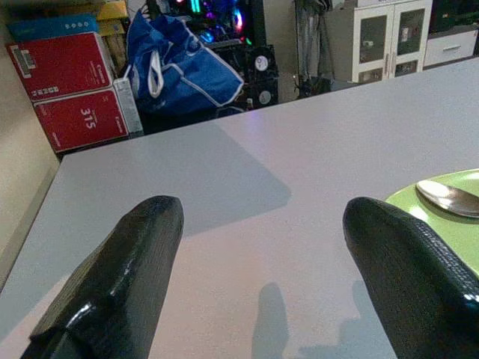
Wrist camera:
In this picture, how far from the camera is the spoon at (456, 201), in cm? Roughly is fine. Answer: 28 cm
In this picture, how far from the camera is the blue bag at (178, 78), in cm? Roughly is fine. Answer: 72 cm
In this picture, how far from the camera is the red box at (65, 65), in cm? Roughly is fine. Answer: 59 cm
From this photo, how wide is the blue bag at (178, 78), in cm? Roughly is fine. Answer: 24 cm
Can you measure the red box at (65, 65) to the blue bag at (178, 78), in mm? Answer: 233 mm
